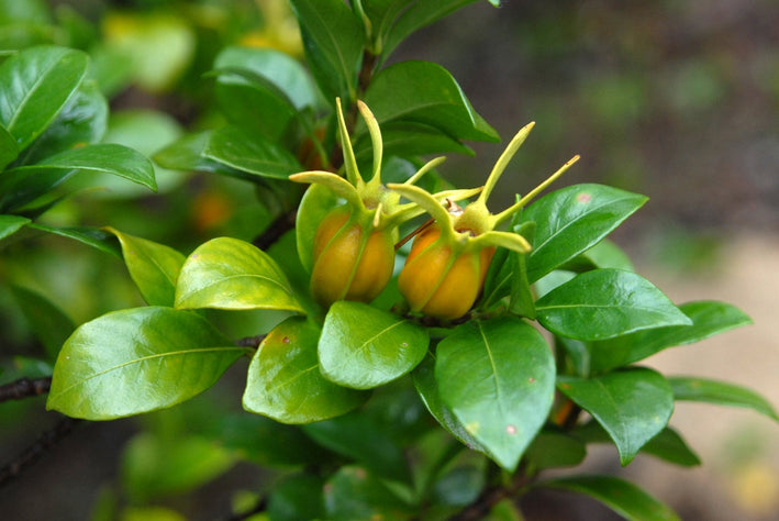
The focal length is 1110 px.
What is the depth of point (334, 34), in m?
0.259
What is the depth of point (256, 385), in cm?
22.6
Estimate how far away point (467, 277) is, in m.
0.233
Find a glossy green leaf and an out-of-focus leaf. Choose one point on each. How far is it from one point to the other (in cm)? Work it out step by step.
Glossy green leaf: at (138, 364), depth ~ 23.0 cm
Out-of-focus leaf: at (667, 335), depth ~ 26.9 cm
Difference in the image plane ~ 12.0 cm
Depth difference = 26.9 - 23.0 = 3.9 cm
Total distance = sqrt(difference in the image plane**2 + depth difference**2) = sqrt(12.0**2 + 3.9**2) = 12.6 cm
